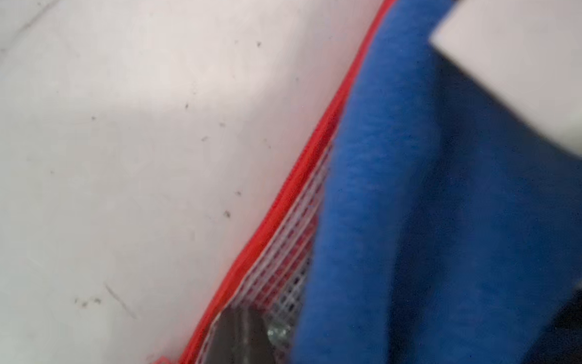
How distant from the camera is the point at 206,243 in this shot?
0.097m

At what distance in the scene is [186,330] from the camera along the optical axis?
101 mm

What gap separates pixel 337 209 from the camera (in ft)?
0.268

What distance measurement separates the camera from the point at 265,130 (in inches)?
3.76

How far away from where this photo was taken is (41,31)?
0.253 ft

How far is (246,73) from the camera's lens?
9.2 centimetres

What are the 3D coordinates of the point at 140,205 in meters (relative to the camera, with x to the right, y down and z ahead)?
(-0.043, 0.006, 0.091)

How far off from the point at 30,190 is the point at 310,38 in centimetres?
8.7

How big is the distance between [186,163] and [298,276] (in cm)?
4.4

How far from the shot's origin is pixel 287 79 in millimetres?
94

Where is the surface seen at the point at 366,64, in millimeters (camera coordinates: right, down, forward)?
(18, -28, 84)

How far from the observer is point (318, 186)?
3.89 inches

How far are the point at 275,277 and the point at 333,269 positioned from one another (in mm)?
26

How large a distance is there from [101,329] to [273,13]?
0.097 meters

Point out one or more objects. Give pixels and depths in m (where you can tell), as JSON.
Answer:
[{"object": "blue cloth", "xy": [435, 235]}, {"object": "red zipper", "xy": [291, 193], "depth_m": 0.098}]
